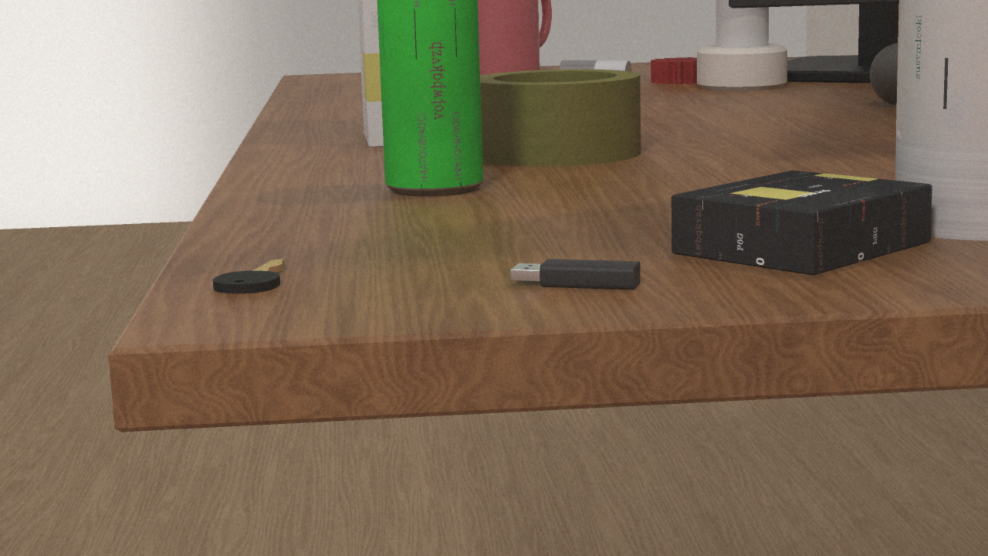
The camera's distance to the box seen at <801, 221> comes out to 0.62 metres.
Of the gear seen at <674, 70> and the plug seen at <580, 273>, the lower depth value goes to the plug.
From the key seen at <250, 279> to the box seen at <801, 221> it is 0.22 metres.
The distance between the lens and the key seen at <250, 279> is 0.63 metres.
The actual distance between the spot at pixel <488, 510> and the gear seen at <674, 70> is close to 1.41 metres.
The spot at pixel <291, 444> has a depth from the camera of 3.08 metres.
Between the spot at pixel <806, 485> and the spot at pixel <942, 128>, the lens is nearest to the spot at pixel <942, 128>.
Measured from the camera, the farther of the spot at pixel <488, 510> and the spot at pixel <203, 440> is the spot at pixel <203, 440>.
